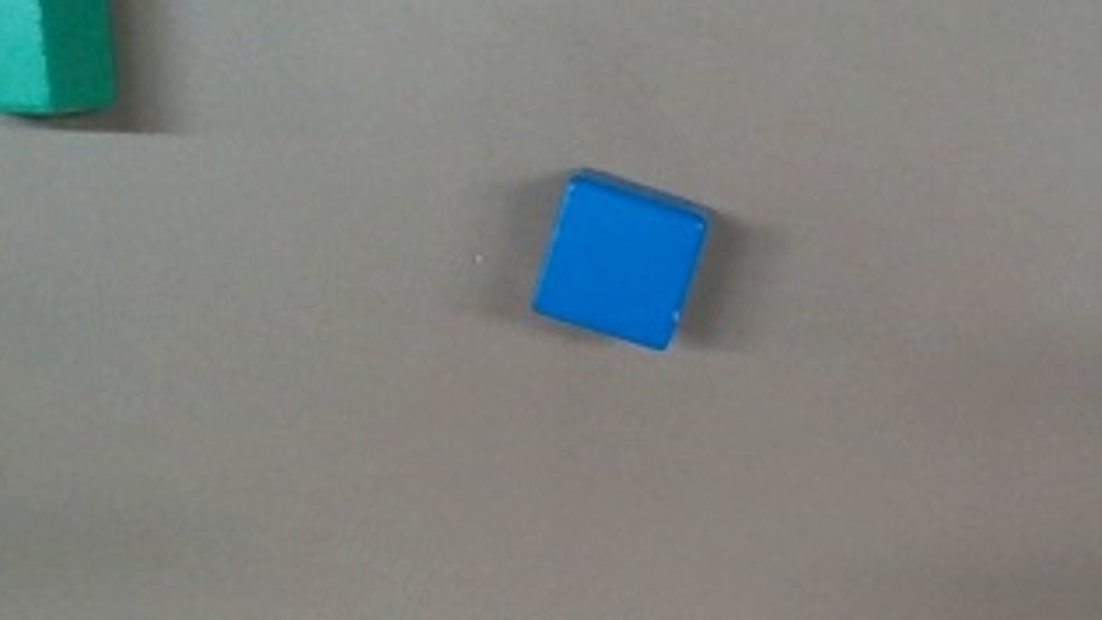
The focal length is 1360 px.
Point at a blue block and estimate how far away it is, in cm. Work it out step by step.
Pixel: (631, 239)
Edges: (600, 329), (643, 189)
Size in pixels = sqrt((643 - 600)**2 + (329 - 189)**2) = 146 px
Actual size ~ 5.1 cm
Distance from the camera = focal length * actual size / size in pixels = 1360 * 5.1 / 146 = 47.5 cm
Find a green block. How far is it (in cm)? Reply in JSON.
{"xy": [8, 36], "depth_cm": 44.2}
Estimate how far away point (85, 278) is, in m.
0.52
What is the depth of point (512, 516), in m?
0.54
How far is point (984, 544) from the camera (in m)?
0.55
